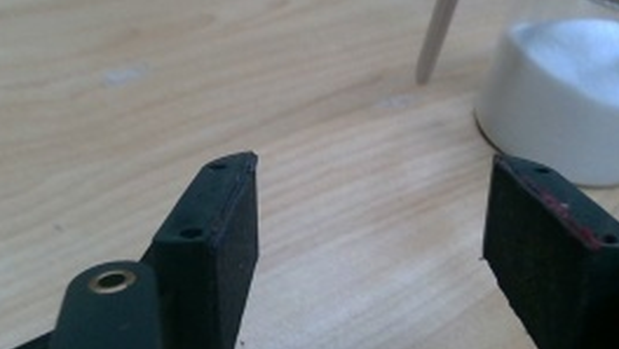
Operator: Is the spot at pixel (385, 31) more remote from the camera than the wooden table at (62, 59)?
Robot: Yes.
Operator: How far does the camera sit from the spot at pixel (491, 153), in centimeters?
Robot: About 21.7 cm.
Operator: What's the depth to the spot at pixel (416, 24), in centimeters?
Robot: About 29.8 cm.
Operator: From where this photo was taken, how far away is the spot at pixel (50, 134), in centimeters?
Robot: About 20.6 cm.
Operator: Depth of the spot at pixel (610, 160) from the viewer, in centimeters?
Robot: About 19.4 cm.
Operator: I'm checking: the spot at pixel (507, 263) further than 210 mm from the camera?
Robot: No.
